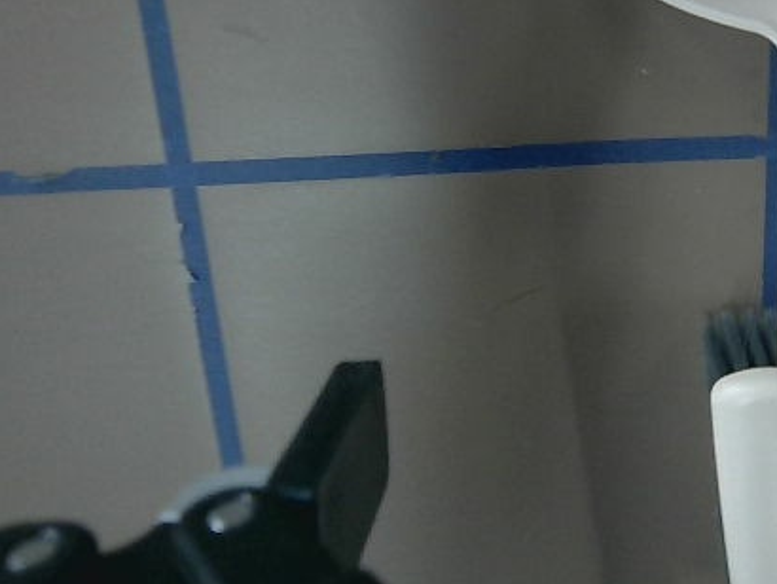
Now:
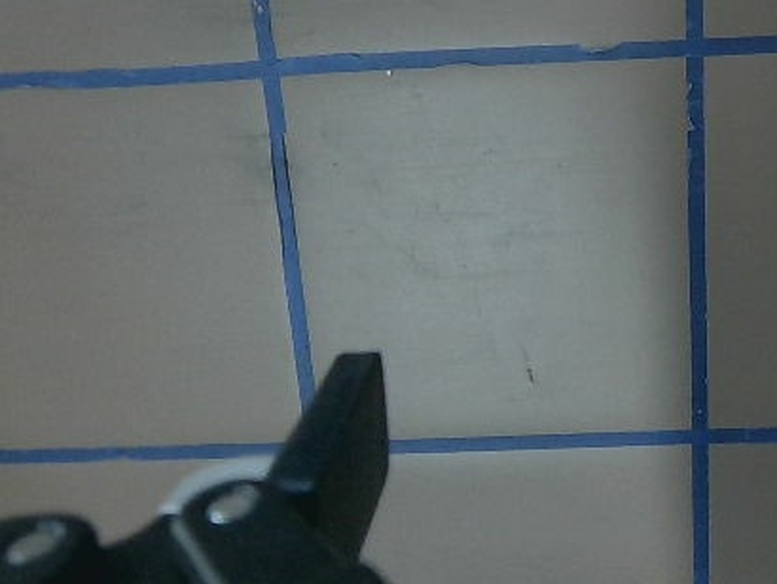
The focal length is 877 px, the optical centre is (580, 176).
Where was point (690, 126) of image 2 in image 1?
[190, 277]
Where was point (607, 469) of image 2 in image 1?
out of view
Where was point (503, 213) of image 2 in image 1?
out of view
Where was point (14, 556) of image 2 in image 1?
on the gripper
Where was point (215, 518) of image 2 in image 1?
on the gripper
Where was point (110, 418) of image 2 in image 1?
out of view
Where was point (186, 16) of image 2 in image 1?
out of view
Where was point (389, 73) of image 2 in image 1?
out of view
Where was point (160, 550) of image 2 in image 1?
on the gripper
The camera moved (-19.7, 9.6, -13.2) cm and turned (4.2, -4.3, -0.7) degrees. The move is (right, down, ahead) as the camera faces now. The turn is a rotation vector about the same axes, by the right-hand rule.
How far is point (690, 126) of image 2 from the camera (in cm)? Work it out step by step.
Same point in image 1: (190, 277)
Lens distortion: small
With the camera's turn undone = (190, 277) rotated by (-4.2, 4.3, 0.7) degrees = (261, 334)
Shift in x = 261 - 690 = -429 px
Pixels from centre = 261 - 580 = -319 px
Depth = (focal length * move right - pixels from centre * move ahead) / shift = (877 * (-19.7) - (-319) * (-13.2)) / (-429) = (-17276.9 - 4210.8) / (-429) = -21487.7 / (-429) = 50.1 cm
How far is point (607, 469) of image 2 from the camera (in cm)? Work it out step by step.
Same point in image 1: out of view, so can't triangulate
Estimated depth: about 52.2 cm
